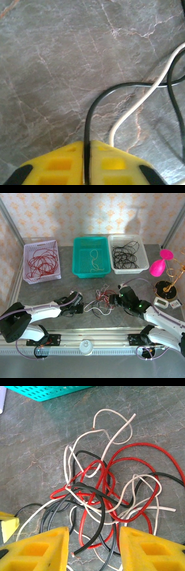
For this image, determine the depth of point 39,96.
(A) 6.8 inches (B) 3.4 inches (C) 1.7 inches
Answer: (B) 3.4 inches
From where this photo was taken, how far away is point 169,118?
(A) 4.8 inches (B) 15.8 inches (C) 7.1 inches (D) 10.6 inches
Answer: (A) 4.8 inches
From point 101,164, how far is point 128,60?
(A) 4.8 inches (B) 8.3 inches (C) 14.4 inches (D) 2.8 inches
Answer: (D) 2.8 inches
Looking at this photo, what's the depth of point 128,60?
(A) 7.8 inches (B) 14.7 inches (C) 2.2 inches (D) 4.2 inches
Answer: (D) 4.2 inches
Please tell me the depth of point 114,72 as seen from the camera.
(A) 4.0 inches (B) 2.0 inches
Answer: (A) 4.0 inches
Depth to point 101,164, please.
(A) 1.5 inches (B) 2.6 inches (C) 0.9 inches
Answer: (B) 2.6 inches
